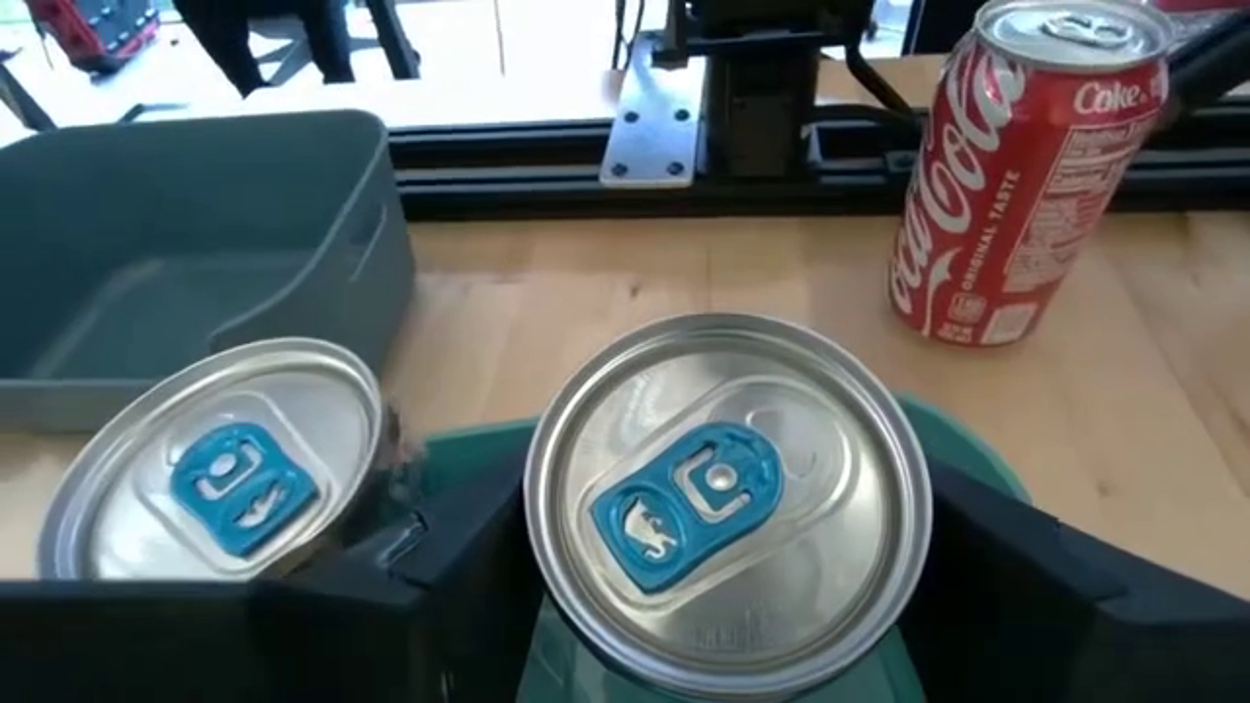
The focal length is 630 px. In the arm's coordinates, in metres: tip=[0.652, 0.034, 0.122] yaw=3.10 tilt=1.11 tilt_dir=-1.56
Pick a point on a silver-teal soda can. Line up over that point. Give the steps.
Silver-teal soda can: pixel (723, 496)
Going straight down, the gripper lands at: (689, 468)
Offset right in the image ~ 0.004 m
Offset up in the image ~ -0.020 m
Image right, in the arm's axes = (cos(yaw), sin(yaw)) = (cos(3.10), sin(3.10)) = (-0.999, 0.042)
Image up, in the arm's axes = (-sin(yaw), cos(yaw)) = (-0.042, -0.999)
Move = offset right * image right + offset up * image up = 0.004 * (-0.999, 0.042) + (-0.020) * (-0.042, -0.999) = (-0.003, 0.020) m
New position = tip + move = (0.652, 0.034) + (-0.003, 0.020) = (0.649, 0.054) m
Length of the move = sqrt((-0.003)**2 + 0.020**2) = 0.02022 m
Lined up before the move (within 0.02 m)? 0.02022 >= 0.02, so no
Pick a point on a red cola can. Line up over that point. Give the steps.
Red cola can: pixel (1016, 165)
Going straight down, the gripper lands at: (689, 468)
Offset right in the image ~ 0.111 m
Offset up in the image ~ 0.121 m
Image right, in the arm's axes = (cos(yaw), sin(yaw)) = (cos(3.10), sin(3.10)) = (-0.999, 0.042)
Image up, in the arm's axes = (-sin(yaw), cos(yaw)) = (-0.042, -0.999)
Move = offset right * image right + offset up * image up = 0.111 * (-0.999, 0.042) + 0.121 * (-0.042, -0.999) = (-0.116, -0.116) m
New position = tip + move = (0.652, 0.034) + (-0.116, -0.116) = (0.536, -0.082) m
Length of the move = sqrt((-0.116)**2 + (-0.116)**2) = 0.164 m
Lined up before the move (within 0.02 m)? 0.164 >= 0.02, so no
